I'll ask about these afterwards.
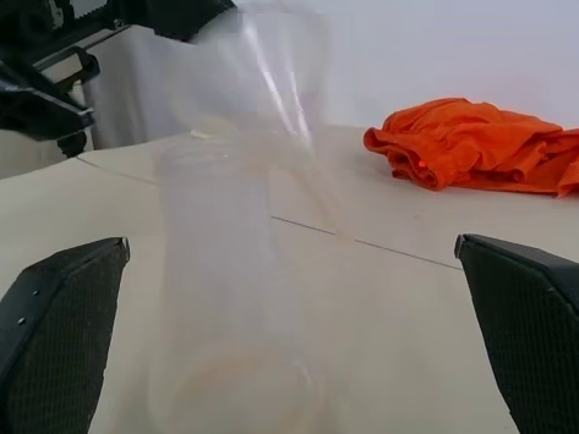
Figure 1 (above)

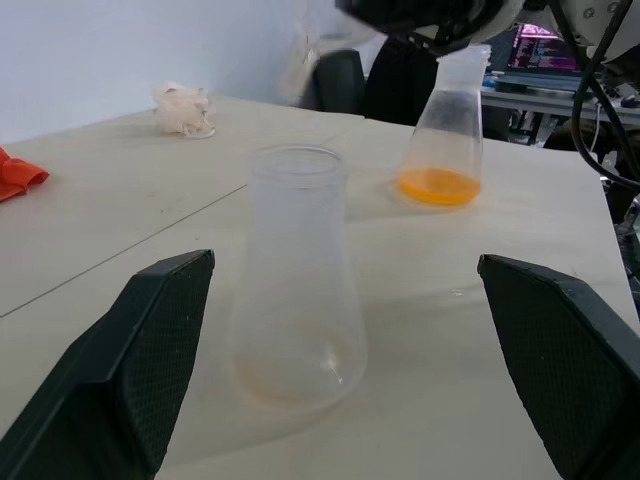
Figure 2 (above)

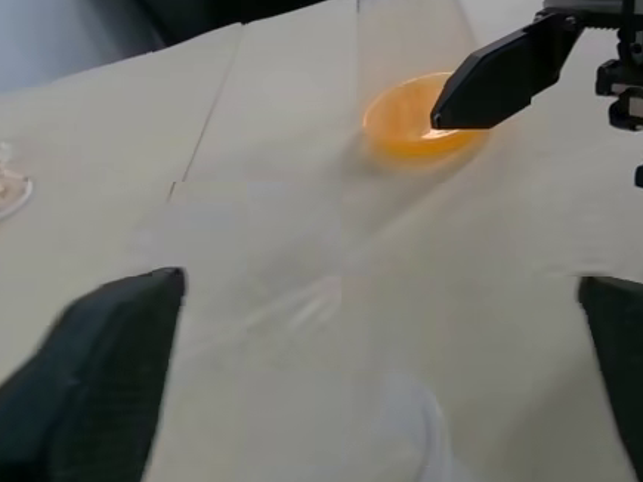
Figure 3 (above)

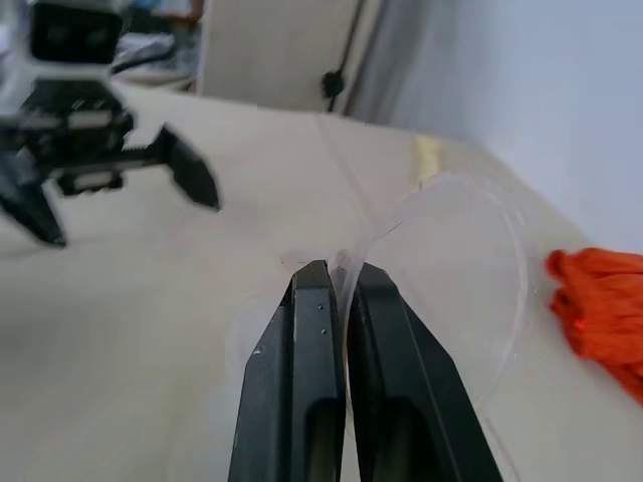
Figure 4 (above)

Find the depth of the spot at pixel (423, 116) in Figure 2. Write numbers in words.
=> forty-five centimetres
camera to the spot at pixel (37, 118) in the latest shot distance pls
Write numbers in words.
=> twenty-one centimetres
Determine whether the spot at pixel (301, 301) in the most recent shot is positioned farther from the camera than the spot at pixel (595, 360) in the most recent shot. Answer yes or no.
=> no
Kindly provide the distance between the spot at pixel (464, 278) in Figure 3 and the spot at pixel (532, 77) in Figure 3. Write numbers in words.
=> eleven centimetres
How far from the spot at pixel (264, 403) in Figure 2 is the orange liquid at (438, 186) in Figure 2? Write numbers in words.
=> thirty-two centimetres
